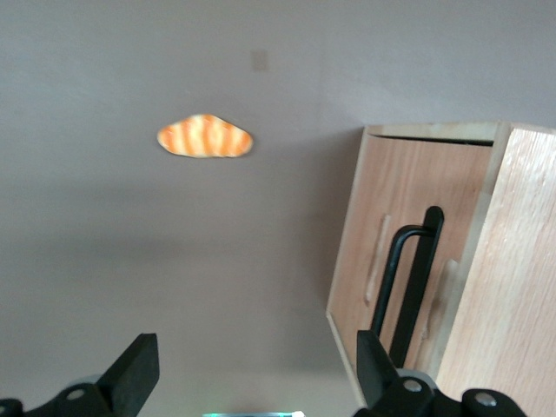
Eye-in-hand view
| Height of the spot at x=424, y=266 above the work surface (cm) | 26.7 |
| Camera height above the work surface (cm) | 54.7 |
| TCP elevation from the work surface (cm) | 40.1 |
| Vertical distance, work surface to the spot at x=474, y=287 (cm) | 33.0 |
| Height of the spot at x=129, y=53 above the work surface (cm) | 0.0 |
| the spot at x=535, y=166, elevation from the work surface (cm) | 33.0 |
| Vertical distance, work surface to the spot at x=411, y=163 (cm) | 18.9 |
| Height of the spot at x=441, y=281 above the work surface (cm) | 29.4 |
